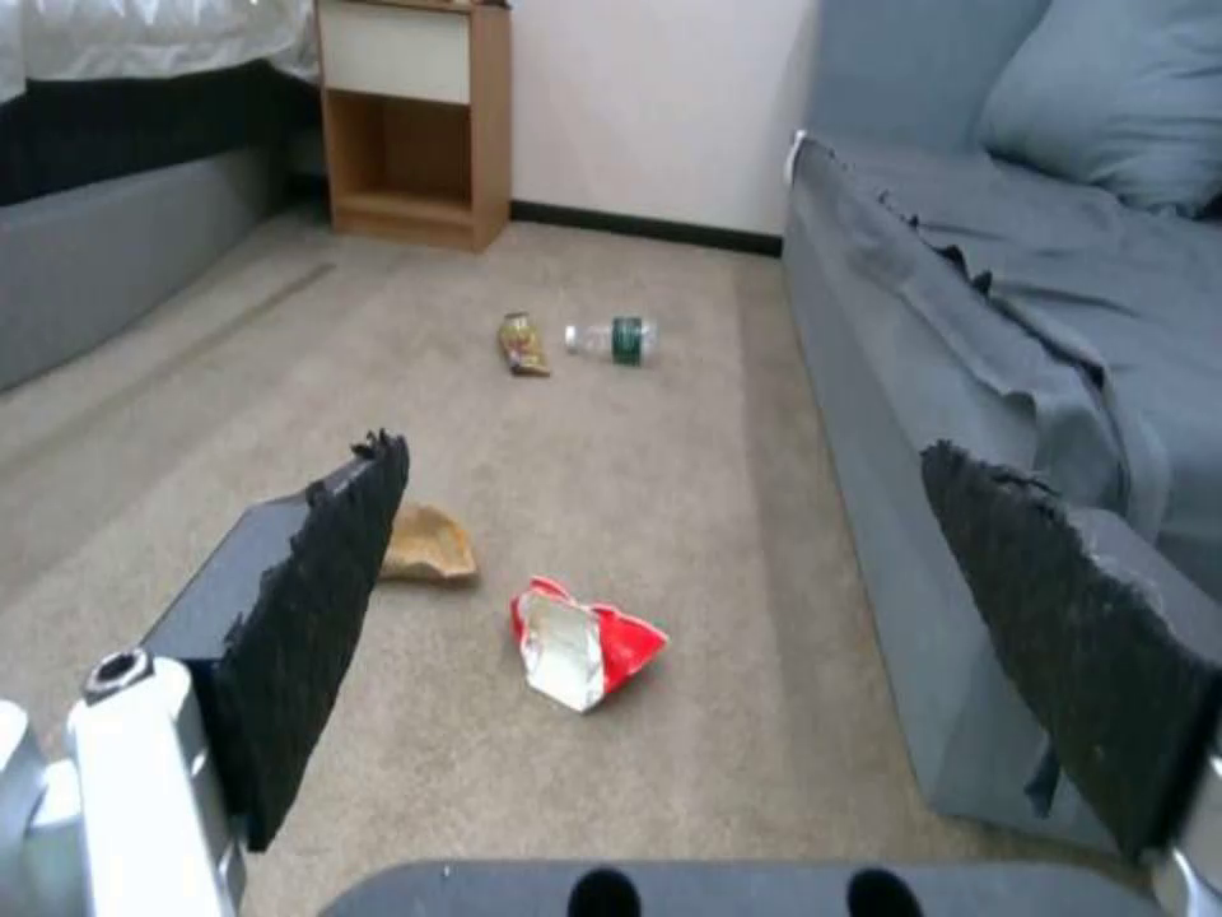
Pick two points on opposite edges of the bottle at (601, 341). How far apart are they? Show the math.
Physical span ≈ 17.2 cm
Edges: (565, 341), (657, 341)
Span in the image = 657 − 565 = 92 px
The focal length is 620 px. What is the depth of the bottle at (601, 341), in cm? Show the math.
Distance from the camera = focal length × physical span ÷ span in the image = 620 × 17.2 ÷ 92 = 115.9 cm
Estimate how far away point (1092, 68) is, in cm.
105.4
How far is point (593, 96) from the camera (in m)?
1.71
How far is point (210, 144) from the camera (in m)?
1.29
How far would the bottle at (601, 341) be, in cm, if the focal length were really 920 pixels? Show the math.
Distance from the camera = focal length × physical span ÷ span in the image = 920 × 17.2 ÷ 92 = 172.0 cm
